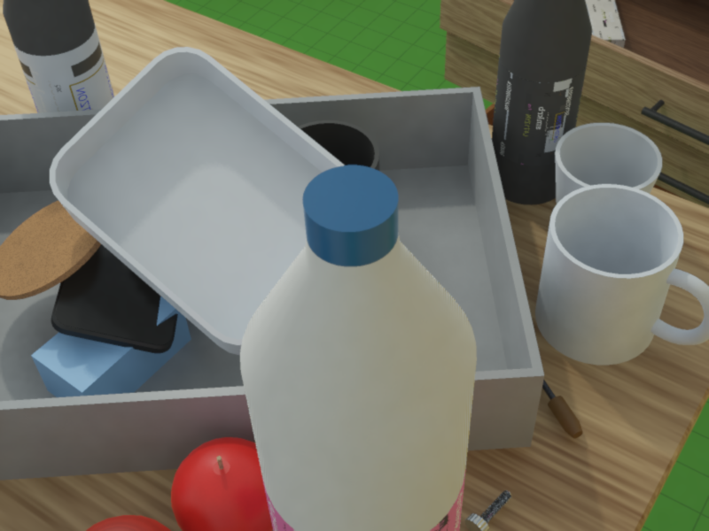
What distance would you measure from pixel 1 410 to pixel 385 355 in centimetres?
30.4

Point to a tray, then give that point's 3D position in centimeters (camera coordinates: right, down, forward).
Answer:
(193, 188), at (-10.2, -4.9, 61.6)

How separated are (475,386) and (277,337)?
236mm

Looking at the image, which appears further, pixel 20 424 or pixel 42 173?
pixel 42 173

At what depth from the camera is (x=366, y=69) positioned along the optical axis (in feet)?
6.497

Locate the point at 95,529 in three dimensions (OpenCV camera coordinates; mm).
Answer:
(-135, 138, 506)

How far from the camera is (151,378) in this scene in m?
0.638

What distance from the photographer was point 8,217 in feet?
2.439

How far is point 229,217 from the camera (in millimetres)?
611

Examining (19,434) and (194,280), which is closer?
(19,434)

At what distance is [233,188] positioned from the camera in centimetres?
61.7

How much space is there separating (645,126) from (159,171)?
3.002 feet

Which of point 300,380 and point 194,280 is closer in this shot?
point 300,380

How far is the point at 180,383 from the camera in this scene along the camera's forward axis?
2.082 feet

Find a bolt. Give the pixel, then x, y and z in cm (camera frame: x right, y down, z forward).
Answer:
(488, 513), at (7.7, 14.3, 55.9)

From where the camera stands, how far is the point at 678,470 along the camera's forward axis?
1.349 metres

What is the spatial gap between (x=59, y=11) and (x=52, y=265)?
0.610 feet

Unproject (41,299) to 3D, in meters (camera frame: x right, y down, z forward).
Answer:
(-0.221, 0.024, 0.687)

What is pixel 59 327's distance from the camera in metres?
0.595
